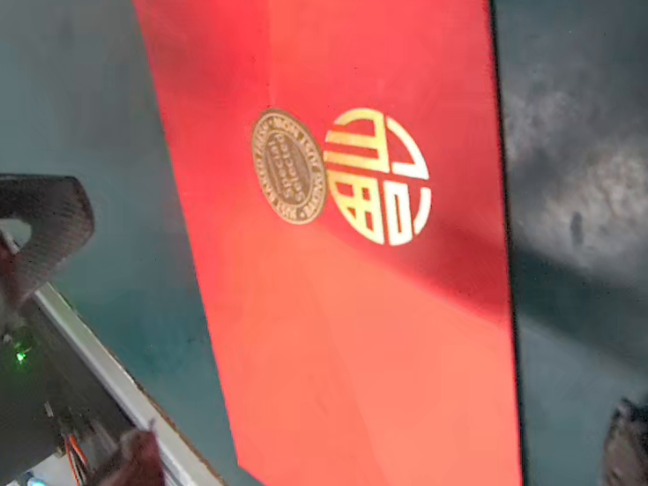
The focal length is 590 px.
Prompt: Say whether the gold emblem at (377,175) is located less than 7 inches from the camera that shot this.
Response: yes

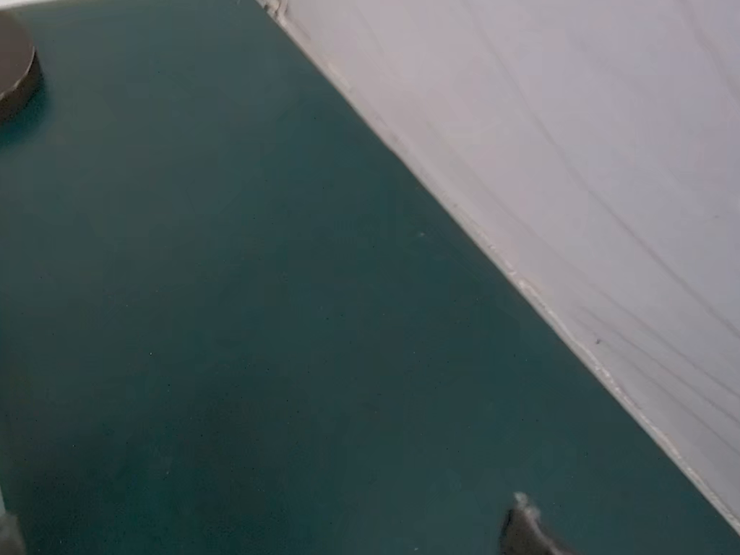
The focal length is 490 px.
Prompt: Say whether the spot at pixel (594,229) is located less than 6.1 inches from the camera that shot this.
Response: no

